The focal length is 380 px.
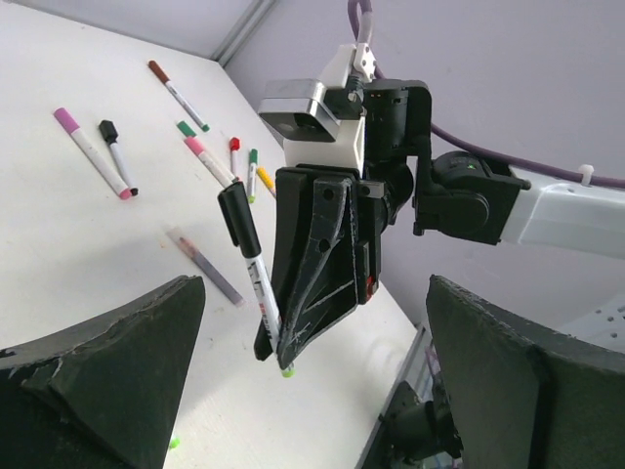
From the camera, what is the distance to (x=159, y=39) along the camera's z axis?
0.695 meters

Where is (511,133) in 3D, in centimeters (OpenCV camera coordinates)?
(33.9, -17.9, 64.9)

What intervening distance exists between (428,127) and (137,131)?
38.4 cm

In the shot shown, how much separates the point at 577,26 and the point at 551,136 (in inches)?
6.36

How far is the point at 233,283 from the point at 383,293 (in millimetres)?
368

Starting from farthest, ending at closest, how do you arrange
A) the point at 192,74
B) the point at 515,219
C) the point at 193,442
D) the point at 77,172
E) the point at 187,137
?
the point at 192,74
the point at 187,137
the point at 77,172
the point at 193,442
the point at 515,219

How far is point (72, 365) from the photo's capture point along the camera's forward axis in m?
0.071

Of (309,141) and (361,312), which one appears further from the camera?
(361,312)

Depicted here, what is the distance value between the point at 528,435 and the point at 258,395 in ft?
1.173

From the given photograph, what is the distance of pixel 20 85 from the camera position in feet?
1.336

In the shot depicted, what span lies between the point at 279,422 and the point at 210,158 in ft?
1.221

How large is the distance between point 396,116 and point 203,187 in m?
0.326

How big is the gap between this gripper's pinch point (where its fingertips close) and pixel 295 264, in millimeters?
106

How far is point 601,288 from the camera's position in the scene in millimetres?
641

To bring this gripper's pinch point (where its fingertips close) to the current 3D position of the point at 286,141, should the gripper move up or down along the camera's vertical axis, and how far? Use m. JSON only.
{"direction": "up", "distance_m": 0.087}

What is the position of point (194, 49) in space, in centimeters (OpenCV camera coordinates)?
(-24.1, -38.6, 77.6)

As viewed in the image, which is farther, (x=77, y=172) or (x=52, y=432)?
(x=77, y=172)

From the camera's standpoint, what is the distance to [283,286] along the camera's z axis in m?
0.249

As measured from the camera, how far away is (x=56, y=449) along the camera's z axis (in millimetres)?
70

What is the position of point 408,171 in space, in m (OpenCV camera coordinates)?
(0.082, -0.058, 0.330)

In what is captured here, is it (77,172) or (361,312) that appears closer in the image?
(77,172)

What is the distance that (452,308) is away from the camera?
0.392 feet

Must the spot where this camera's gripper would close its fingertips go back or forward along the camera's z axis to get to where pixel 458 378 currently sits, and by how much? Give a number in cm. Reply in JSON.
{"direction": "back", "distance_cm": 3.4}

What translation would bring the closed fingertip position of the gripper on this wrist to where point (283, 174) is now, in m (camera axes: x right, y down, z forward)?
(-0.020, -0.061, 0.110)

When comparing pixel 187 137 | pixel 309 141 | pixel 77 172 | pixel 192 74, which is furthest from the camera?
pixel 192 74

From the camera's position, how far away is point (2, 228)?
31.1 cm

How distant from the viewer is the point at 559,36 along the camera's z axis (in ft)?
1.938
